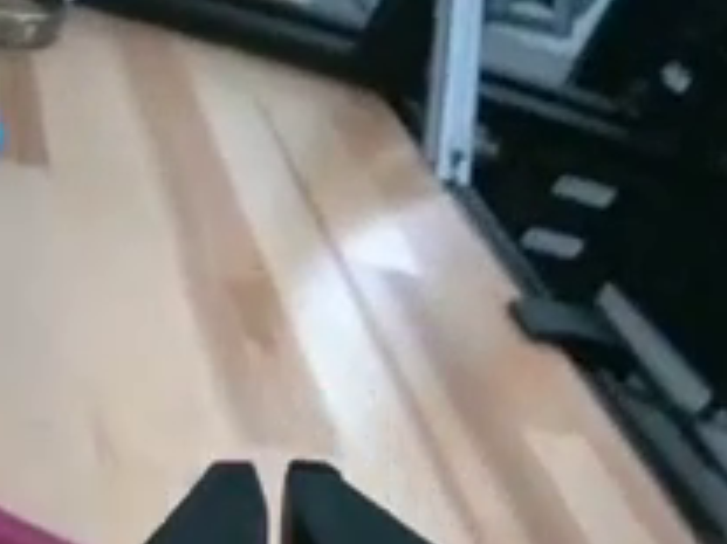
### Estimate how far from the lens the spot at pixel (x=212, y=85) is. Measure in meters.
0.615 m

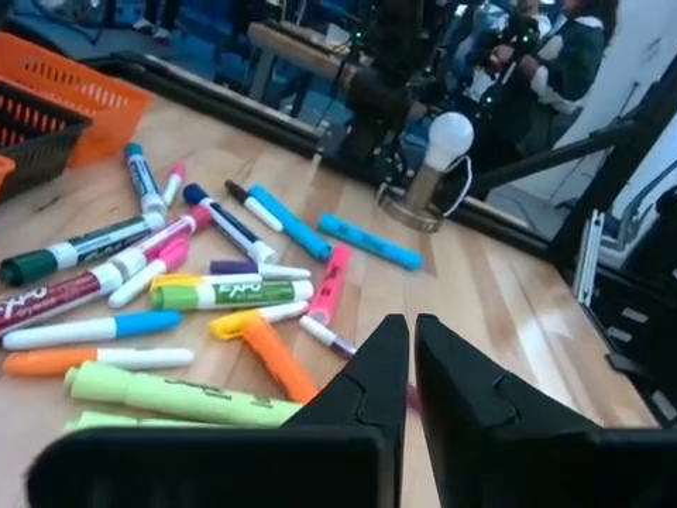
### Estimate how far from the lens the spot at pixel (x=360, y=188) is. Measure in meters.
0.662 m

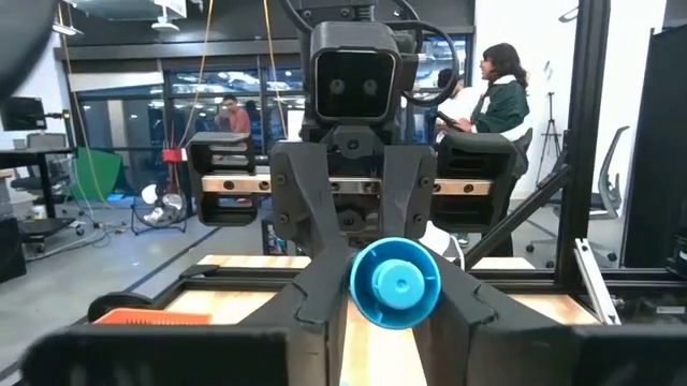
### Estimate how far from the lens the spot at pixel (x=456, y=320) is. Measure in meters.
0.066 m

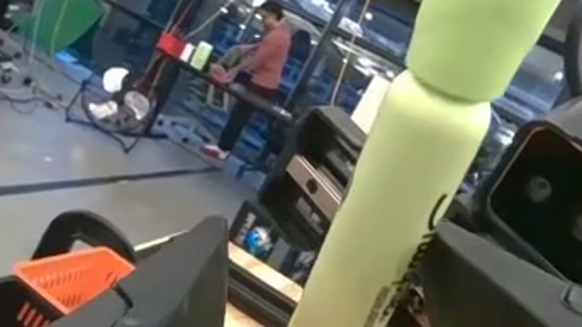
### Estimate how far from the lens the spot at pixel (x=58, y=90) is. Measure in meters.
4.314 m

